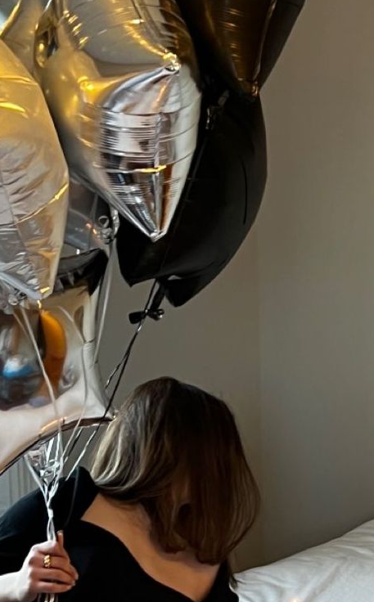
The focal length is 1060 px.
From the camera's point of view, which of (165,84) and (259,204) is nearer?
(165,84)

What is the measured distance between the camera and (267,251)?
287cm

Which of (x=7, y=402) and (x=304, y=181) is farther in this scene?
(x=304, y=181)

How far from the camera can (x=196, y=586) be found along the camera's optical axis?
1.45m

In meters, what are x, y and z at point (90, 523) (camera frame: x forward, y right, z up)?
(1.40, -0.13, -0.29)

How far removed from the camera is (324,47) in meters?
2.69

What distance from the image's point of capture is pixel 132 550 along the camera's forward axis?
1.40 m

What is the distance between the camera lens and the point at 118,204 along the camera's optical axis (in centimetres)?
107

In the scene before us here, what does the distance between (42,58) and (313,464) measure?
6.13 feet

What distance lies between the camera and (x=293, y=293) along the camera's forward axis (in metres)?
2.80

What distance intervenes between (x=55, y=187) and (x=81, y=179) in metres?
0.10

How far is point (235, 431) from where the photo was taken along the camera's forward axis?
1.46 m

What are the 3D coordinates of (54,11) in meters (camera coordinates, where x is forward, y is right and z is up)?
(1.08, -0.13, 0.29)

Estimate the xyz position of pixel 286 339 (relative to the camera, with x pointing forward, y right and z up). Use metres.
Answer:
(2.83, 0.27, -0.10)

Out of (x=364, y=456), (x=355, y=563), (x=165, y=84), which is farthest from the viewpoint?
(x=364, y=456)

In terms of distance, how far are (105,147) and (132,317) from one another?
33cm

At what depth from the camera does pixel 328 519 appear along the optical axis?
2731mm

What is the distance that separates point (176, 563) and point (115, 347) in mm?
1139

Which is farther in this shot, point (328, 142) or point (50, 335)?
point (328, 142)

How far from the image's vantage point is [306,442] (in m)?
2.77

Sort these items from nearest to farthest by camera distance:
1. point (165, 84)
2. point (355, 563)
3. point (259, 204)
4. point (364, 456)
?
point (165, 84)
point (259, 204)
point (355, 563)
point (364, 456)

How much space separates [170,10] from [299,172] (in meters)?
1.74

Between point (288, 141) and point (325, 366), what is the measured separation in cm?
60
